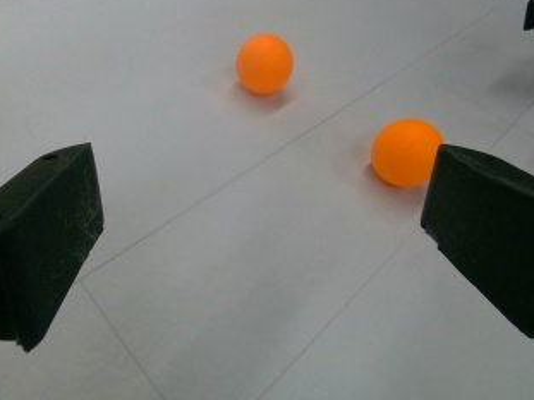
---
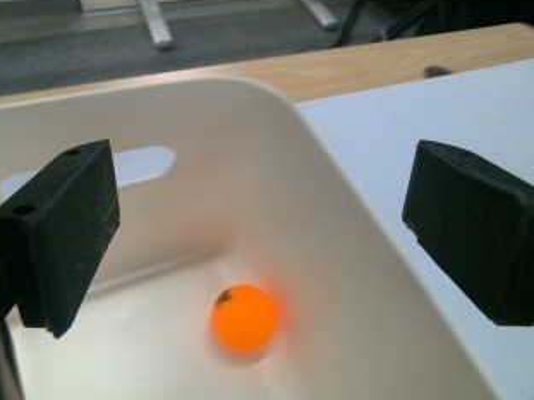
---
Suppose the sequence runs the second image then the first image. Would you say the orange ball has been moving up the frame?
yes

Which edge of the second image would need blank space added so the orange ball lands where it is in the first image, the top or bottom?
bottom

